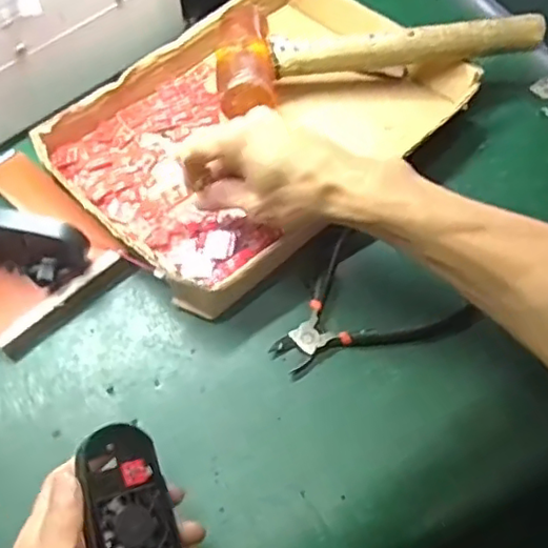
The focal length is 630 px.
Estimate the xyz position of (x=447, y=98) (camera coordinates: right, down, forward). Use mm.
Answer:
(152, -151, 585)

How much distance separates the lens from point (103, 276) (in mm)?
496

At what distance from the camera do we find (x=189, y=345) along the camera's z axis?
472 mm

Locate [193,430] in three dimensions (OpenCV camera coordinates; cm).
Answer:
(-5.8, 11.1, 43.7)

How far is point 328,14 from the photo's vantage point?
2.089 ft

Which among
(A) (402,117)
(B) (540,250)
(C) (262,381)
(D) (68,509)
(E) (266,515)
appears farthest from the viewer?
(A) (402,117)

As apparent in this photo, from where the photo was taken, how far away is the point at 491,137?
1.883 feet

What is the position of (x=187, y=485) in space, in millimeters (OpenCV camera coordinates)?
(-59, 144, 414)

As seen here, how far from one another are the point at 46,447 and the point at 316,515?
0.194 meters

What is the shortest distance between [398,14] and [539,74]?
0.182 meters

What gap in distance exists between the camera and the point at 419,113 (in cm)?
56.8

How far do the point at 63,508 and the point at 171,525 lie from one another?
64 millimetres

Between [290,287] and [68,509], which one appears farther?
[290,287]

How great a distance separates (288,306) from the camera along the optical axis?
484 millimetres

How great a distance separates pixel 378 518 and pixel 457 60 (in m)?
0.398

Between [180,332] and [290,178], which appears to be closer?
[290,178]

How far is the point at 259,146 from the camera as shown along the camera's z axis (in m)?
0.424

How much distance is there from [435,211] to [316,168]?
0.083m

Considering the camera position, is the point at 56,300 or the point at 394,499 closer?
the point at 394,499

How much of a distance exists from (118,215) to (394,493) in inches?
12.13

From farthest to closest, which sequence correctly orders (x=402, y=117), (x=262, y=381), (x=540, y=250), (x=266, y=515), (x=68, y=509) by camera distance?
(x=402, y=117) > (x=262, y=381) > (x=266, y=515) > (x=540, y=250) > (x=68, y=509)

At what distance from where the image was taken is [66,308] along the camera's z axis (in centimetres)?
48.0

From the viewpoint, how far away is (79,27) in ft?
1.866
